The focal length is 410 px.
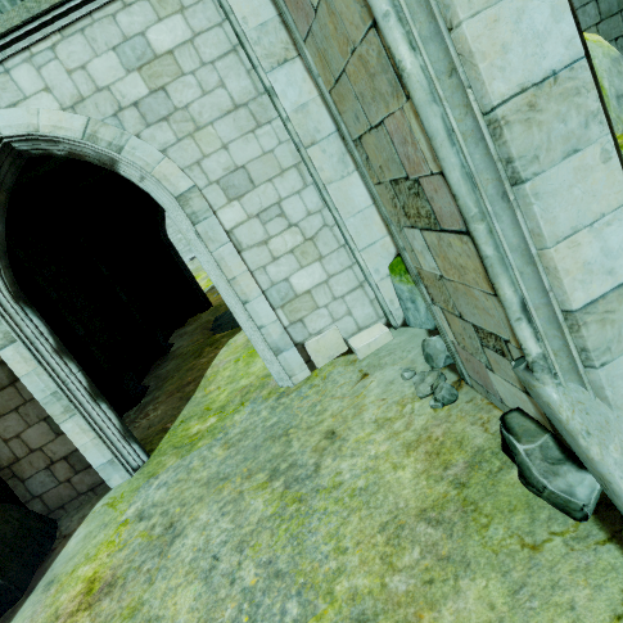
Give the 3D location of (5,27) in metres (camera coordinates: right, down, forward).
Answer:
(-3.56, -3.32, 4.70)

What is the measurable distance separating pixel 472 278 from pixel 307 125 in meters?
3.62

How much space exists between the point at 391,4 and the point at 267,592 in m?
3.89

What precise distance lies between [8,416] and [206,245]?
3.76 metres

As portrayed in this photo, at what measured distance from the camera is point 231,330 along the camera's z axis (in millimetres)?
11688

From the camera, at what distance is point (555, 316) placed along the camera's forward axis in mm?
2152

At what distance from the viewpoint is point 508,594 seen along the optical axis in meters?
2.40

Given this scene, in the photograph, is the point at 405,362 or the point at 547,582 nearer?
the point at 547,582

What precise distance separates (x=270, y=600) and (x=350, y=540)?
73 centimetres

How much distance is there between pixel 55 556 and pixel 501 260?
6.42 m

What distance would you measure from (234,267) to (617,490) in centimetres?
483

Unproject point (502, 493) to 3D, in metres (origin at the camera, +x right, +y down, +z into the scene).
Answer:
(1.36, 1.28, 2.95)

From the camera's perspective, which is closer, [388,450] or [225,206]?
[388,450]

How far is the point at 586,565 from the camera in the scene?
232 cm

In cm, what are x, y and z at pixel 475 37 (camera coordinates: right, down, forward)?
(69, -115, 166)

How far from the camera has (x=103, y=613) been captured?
4058 mm

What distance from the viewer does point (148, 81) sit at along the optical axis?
17.1 feet

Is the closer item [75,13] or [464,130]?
[464,130]

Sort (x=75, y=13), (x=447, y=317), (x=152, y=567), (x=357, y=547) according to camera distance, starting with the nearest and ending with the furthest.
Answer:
1. (x=357, y=547)
2. (x=447, y=317)
3. (x=152, y=567)
4. (x=75, y=13)

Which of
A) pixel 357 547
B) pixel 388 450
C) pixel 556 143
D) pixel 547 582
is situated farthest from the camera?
pixel 388 450

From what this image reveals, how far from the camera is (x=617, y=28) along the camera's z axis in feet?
19.7

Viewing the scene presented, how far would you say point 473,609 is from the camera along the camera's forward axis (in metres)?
2.43

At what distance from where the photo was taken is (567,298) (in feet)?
6.69
